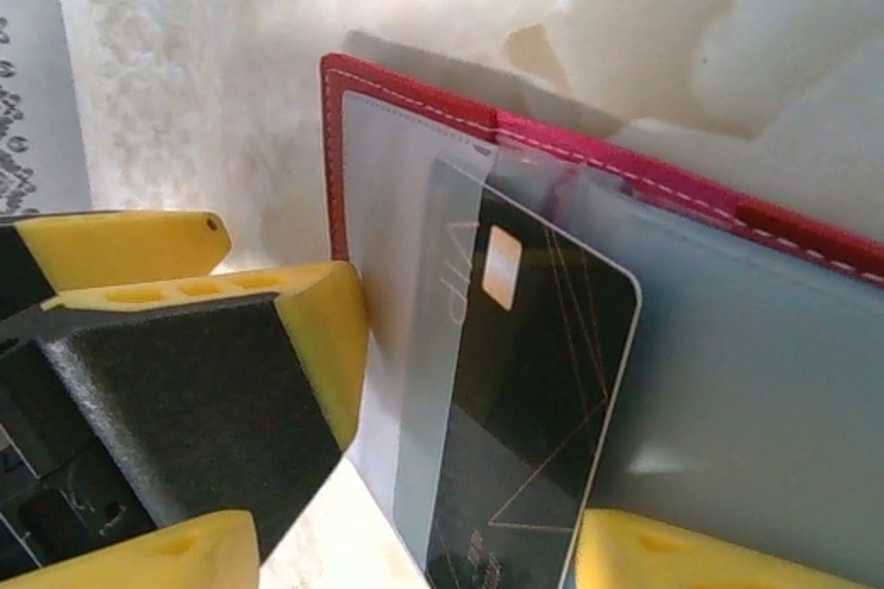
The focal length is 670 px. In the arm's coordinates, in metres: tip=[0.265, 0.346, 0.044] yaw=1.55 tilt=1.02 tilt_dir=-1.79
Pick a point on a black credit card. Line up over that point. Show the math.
Black credit card: at (546, 310)
Where the gripper would land: (537, 494)
Offset right in the image ≈ -0.001 m
Offset up in the image ≈ 0.030 m
Image right, in the arm's axes = (cos(yaw), sin(yaw)) = (cos(1.55), sin(1.55)) = (0.021, 1.000)
Image up, in the arm's axes = (-sin(yaw), cos(yaw)) = (-1.000, 0.021)
Move = offset right × image right + offset up × image up = -0.001 × (0.021, 1.000) + 0.030 × (-1.000, 0.021) = (-0.030, 0.000) m
Target = tip + move = (0.265, 0.346) + (-0.030, 0.000) = (0.235, 0.346) m
Distance to move = √((-0.030)² + 0.000²) = 0.030 m
Lined up before moving (within 0.02 m)? 0.030 ≥ 0.02, so no
